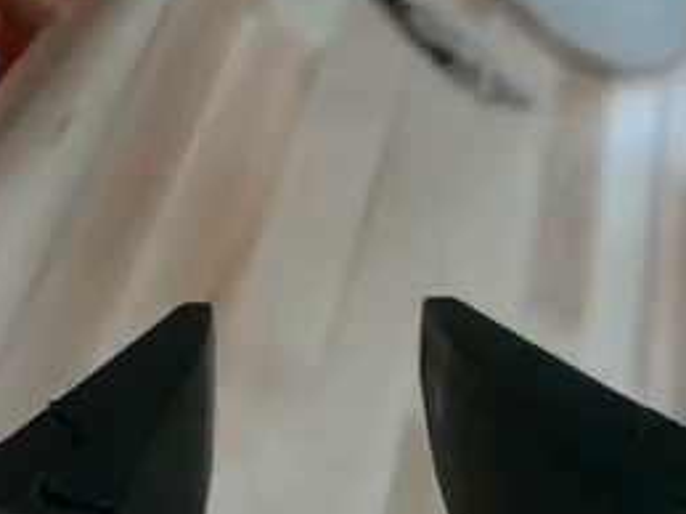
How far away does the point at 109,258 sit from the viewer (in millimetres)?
327

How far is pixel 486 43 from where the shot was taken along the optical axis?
481 millimetres

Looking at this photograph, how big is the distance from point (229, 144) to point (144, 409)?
1.003 ft

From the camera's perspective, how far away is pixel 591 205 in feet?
1.586

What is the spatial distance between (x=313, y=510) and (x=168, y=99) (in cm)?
17.9

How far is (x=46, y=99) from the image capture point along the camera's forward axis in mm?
332

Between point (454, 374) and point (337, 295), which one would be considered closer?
point (454, 374)

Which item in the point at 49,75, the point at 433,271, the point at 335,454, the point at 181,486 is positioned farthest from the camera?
the point at 433,271

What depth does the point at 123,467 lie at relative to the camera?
0.065 metres

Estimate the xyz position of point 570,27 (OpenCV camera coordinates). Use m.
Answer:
(0.133, -0.136, 0.515)

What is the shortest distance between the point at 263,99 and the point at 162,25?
0.056 m

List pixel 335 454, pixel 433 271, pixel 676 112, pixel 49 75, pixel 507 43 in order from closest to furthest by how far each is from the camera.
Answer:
pixel 49 75
pixel 335 454
pixel 433 271
pixel 507 43
pixel 676 112

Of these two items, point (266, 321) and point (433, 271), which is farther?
point (433, 271)

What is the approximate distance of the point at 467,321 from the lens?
0.100m

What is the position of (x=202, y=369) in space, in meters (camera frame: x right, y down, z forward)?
(-0.015, 0.012, 0.090)

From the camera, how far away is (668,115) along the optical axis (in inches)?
21.54

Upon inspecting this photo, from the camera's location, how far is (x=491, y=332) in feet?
0.320

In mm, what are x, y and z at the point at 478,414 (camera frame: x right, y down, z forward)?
(13, 15, 88)

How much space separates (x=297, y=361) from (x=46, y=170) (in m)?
0.127

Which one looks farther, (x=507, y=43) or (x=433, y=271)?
(x=507, y=43)

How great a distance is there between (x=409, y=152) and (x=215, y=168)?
0.107 m

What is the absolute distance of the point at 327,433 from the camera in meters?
0.355

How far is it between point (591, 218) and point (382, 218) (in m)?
0.138
